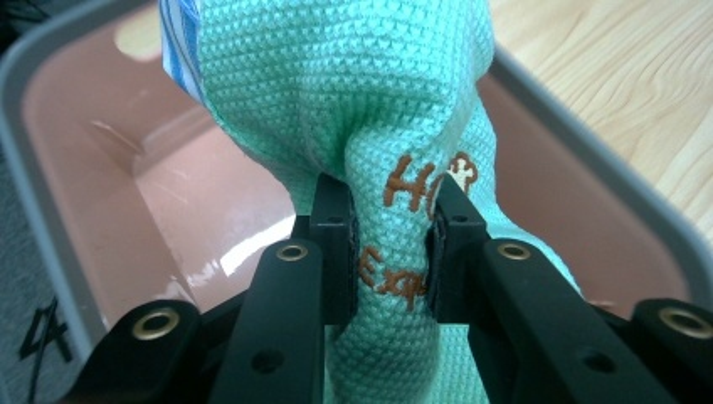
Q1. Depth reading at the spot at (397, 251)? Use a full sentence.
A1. From where the picture was taken, the spot at (397, 251) is about 3.2 in away.

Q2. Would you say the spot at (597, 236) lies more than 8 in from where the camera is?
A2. no

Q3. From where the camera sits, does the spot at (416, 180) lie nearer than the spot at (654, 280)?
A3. yes

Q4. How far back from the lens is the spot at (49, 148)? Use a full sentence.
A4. The estimated depth of the spot at (49, 148) from the camera is 7.2 in.

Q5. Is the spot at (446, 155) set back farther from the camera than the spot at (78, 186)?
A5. no

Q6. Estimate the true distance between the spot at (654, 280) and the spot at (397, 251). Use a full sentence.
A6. In the real scene, the spot at (654, 280) and the spot at (397, 251) are separated by 4.8 in, point to point.

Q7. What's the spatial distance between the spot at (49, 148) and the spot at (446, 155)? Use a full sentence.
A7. As the crow flies, the spot at (49, 148) to the spot at (446, 155) is 8.0 in.

